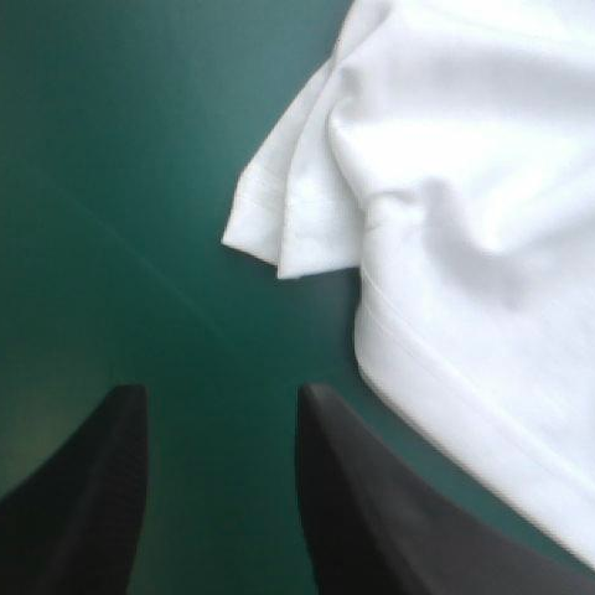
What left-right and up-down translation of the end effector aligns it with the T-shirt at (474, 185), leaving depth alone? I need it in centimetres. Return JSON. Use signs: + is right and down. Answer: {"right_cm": 8.4, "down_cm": -2.5}
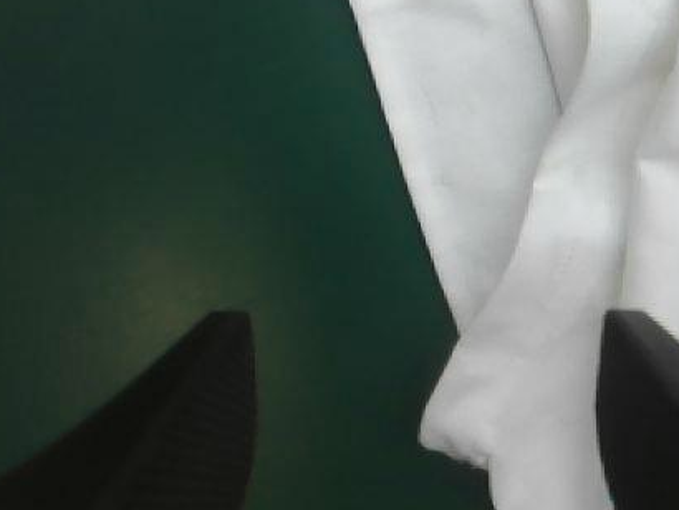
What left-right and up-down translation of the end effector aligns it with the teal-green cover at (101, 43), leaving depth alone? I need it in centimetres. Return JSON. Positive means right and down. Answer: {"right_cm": -9.8, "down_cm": -1.4}
